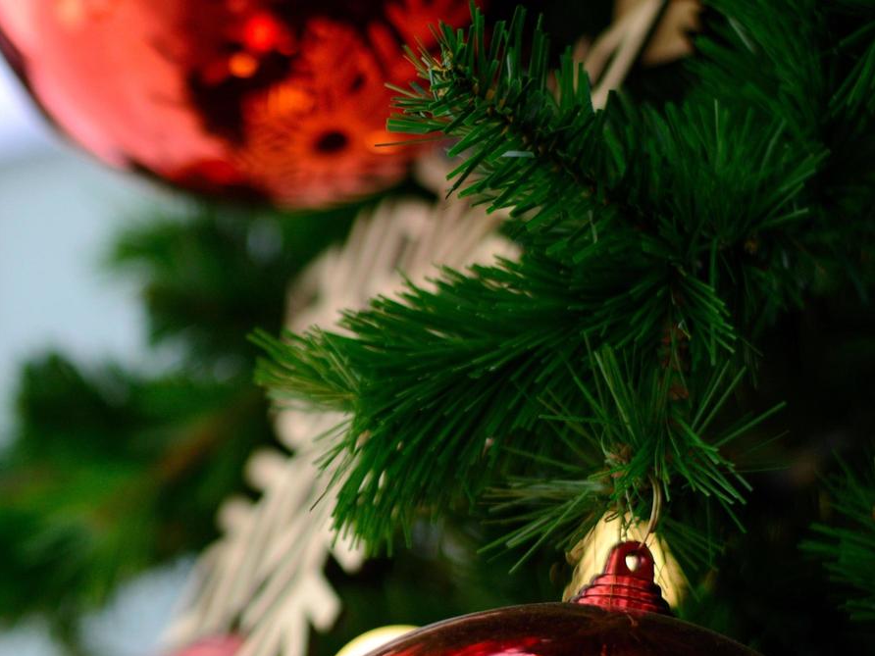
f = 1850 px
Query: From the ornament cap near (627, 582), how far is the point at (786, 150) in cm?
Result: The distance separating the ornament cap near (627, 582) and the point at (786, 150) is roughly 7.4 centimetres.
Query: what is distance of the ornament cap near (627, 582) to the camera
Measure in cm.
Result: Seen from the camera, the ornament cap near (627, 582) lies at a depth of 29.0 centimetres.
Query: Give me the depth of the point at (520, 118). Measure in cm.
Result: The point at (520, 118) is at a depth of 28.5 centimetres.
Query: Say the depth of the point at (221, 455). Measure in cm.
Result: The distance between the lens and the point at (221, 455) is 48.2 centimetres.
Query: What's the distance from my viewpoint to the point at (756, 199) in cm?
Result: The depth of the point at (756, 199) is 29.4 centimetres.
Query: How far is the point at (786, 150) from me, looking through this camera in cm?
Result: The point at (786, 150) has a depth from the camera of 29.6 centimetres.
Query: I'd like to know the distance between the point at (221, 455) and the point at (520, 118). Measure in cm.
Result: The point at (221, 455) and the point at (520, 118) sit about 20.7 centimetres from each other.
